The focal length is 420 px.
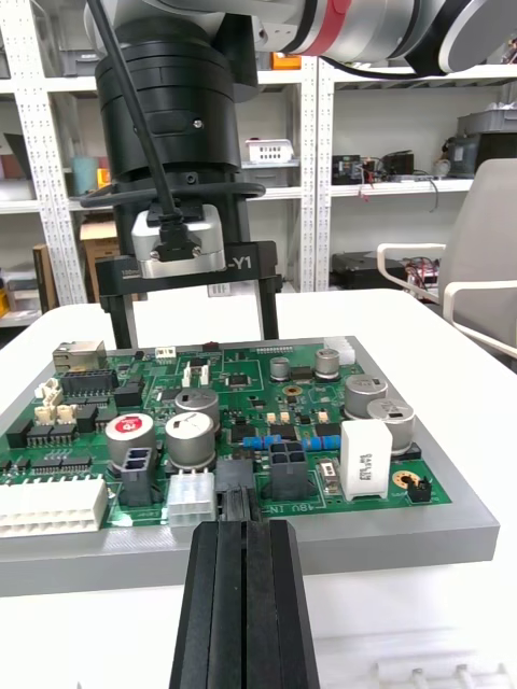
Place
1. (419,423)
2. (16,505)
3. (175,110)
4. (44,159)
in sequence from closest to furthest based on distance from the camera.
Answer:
(16,505)
(419,423)
(175,110)
(44,159)

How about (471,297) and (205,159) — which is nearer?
(205,159)

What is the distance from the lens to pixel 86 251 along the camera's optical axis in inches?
87.74

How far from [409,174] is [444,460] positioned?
8.789 feet

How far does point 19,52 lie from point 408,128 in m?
2.088

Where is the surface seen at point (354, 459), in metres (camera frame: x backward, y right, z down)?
(-0.138, 0.033, 0.038)

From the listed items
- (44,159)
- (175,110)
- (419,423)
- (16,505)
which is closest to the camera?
(16,505)

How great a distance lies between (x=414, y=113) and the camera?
2.504 metres

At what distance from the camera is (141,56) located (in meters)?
0.227

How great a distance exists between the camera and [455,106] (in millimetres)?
2507

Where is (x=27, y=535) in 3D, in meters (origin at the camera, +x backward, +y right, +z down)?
(-0.131, -0.071, 0.061)

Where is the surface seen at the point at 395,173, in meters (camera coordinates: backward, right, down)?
(-2.531, 0.848, -1.020)

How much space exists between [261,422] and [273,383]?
0.036 metres

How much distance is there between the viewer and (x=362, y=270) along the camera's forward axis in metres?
2.416

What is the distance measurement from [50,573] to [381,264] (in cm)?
150.2

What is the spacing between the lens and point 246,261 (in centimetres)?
25.8

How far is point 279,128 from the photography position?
2326 millimetres

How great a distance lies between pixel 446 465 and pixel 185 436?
9.6cm

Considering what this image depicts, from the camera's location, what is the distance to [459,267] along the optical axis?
1363mm

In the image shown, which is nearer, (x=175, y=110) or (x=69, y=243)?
(x=175, y=110)

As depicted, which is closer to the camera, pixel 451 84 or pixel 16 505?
pixel 16 505

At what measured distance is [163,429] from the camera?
0.610ft

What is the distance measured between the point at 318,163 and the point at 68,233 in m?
1.335
